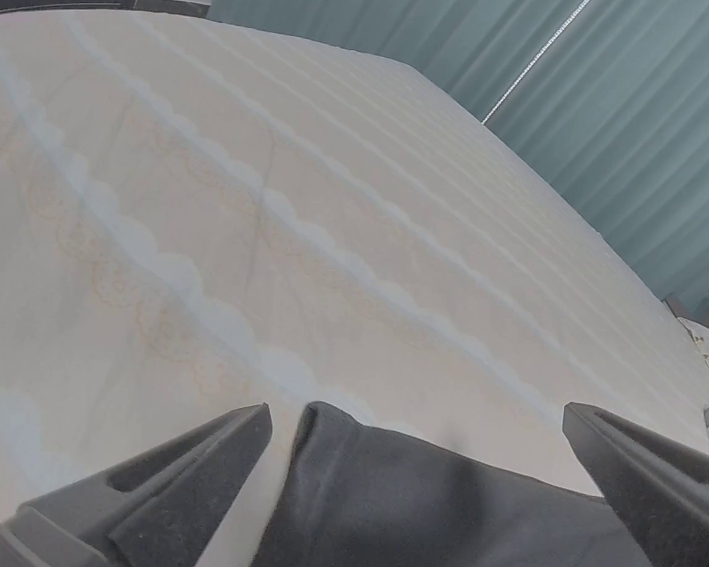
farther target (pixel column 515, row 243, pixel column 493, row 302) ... pixel column 515, row 243
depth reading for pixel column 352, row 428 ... 113 millimetres
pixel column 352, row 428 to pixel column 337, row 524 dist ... 34 millimetres
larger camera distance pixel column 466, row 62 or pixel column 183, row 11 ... pixel column 183, row 11
